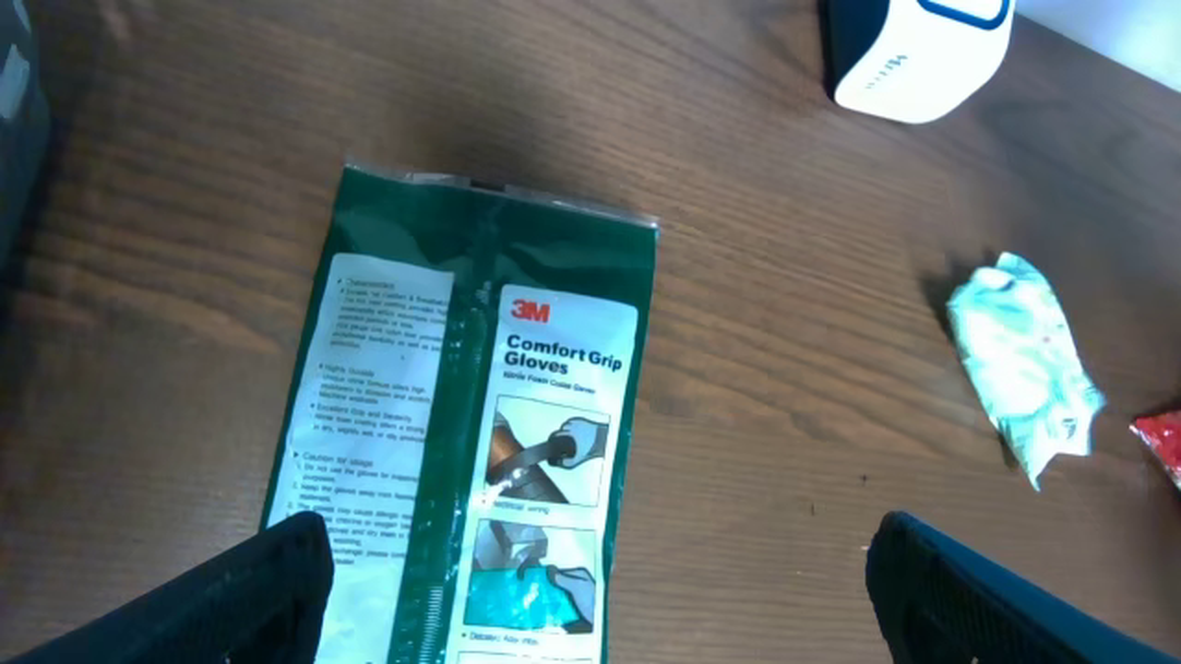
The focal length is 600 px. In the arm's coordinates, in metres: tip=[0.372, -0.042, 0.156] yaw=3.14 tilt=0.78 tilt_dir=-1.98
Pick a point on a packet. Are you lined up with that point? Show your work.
Packet: pixel (456, 439)
Spot straight below the gripper: (451, 509)
Error right in the image ≈ 0.000 m
Error up in the image ≈ 0.026 m
Image right, in the arm's axes = (cos(yaw), sin(yaw)) = (cos(3.14), sin(3.14)) = (-1.000, 0.002)
Image up, in the arm's axes = (-sin(yaw), cos(yaw)) = (-0.002, -1.000)
Move = error right · image right + error up · image up = 0.000 · (-1.000, 0.002) + 0.026 · (-0.002, -1.000) = (0.000, -0.026) m
Target = tip + move = (0.372, -0.042) + (0.000, -0.026) = (0.372, -0.068) m
Length of the move = √(0.000² + (-0.026)²) = 0.026 m
Lined up (within 0.02 m)? 0.026 ≥ 0.02, so no
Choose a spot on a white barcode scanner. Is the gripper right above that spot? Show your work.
White barcode scanner: pixel (916, 48)
Spot straight below the gripper: (451, 509)
Error right in the image ≈ 0.231 m
Error up in the image ≈ 0.245 m
Image right, in the arm's axes = (cos(yaw), sin(yaw)) = (cos(3.14), sin(3.14)) = (-1.000, 0.002)
Image up, in the arm's axes = (-sin(yaw), cos(yaw)) = (-0.002, -1.000)
Move = error right · image right + error up · image up = 0.231 · (-1.000, 0.002) + 0.245 · (-0.002, -1.000) = (-0.231, -0.245) m
Target = tip + move = (0.372, -0.042) + (-0.231, -0.245) = (0.141, -0.287) m
Length of the move = √((-0.231)² + (-0.245)²) = 0.337 m
Lined up (within 0.02 m)? 0.337 ≥ 0.02, so no
